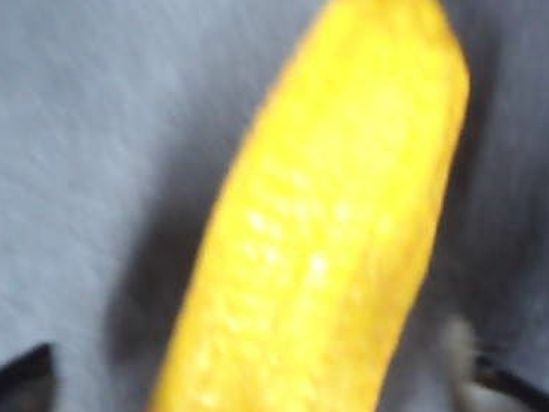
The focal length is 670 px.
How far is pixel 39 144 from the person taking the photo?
0.14 m

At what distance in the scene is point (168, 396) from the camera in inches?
4.30

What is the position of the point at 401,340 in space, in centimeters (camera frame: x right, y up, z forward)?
(2.6, -2.8, 13.7)

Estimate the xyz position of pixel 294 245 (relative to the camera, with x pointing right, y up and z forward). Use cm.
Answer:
(0.3, -0.6, 10.4)

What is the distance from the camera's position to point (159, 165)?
0.14 metres

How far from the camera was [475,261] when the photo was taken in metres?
0.14

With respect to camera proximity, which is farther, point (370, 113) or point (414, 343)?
point (414, 343)

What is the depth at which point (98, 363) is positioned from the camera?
0.14m

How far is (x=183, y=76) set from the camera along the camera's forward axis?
140 millimetres

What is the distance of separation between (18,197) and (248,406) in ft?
0.24

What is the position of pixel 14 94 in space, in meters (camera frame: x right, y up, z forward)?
(-0.056, 0.024, 0.144)

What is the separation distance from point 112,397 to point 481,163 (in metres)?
0.09

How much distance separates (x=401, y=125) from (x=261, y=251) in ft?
0.10

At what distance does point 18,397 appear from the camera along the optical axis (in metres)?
0.11

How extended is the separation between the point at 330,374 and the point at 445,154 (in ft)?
0.13

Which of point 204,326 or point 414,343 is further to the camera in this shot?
point 414,343

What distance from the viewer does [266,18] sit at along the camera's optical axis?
0.14 m

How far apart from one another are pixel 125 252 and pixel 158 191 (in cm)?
1.5

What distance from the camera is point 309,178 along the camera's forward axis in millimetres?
105

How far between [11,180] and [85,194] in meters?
0.02
